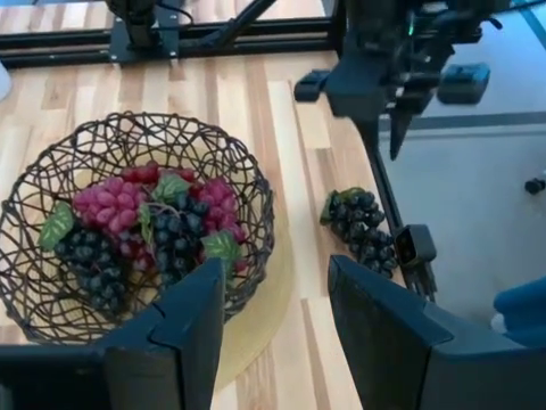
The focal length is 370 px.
Of the spot at <302, 173> and the spot at <543, 113>, the shallower in depth is the spot at <302, 173>.
The spot at <63, 182> has a depth from the camera of 458mm.
The distance between the lens and the spot at <544, 140> is 1737mm.
Taking depth into account, the spot at <543, 113> and the spot at <64, 265> are 2116mm apart.
The range from the camera to the spot at <543, 136> is 1749mm.
The spot at <149, 215> lies at a distance from the spot at <543, 136> of about 1935mm.
The depth of the spot at <64, 265> is 441mm.
The image puts the spot at <149, 215> at a depth of 393mm.
